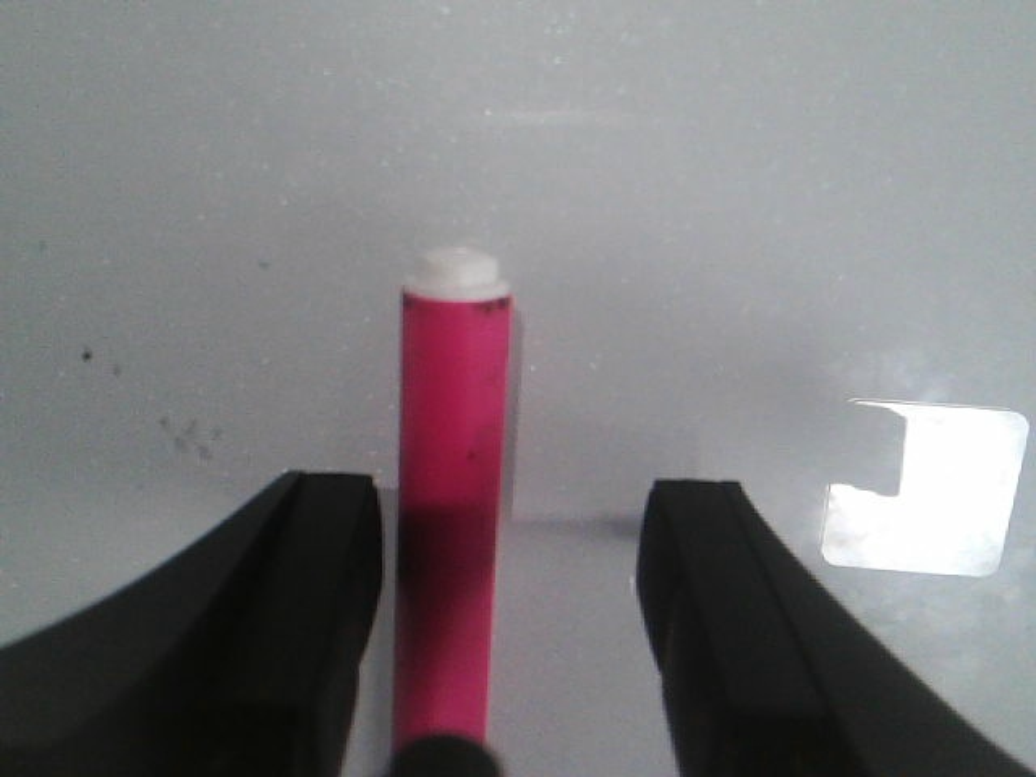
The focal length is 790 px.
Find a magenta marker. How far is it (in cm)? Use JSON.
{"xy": [458, 298], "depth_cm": 11.0}
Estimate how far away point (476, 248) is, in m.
0.115
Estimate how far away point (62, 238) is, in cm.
12.0
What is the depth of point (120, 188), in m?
0.117
